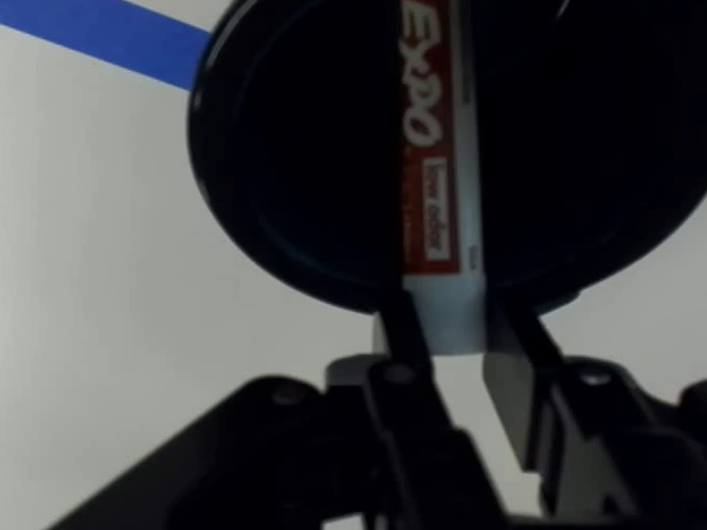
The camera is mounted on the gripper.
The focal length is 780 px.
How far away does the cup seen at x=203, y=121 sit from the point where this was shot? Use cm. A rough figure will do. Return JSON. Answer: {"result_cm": 14}
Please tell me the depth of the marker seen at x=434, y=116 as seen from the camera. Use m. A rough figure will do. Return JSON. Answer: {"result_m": 0.17}
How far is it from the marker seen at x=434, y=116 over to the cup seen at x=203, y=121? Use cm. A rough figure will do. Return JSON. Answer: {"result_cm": 5}
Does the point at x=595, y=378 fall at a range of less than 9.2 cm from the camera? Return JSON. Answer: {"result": false}
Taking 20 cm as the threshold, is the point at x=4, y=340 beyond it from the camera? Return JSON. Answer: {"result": true}
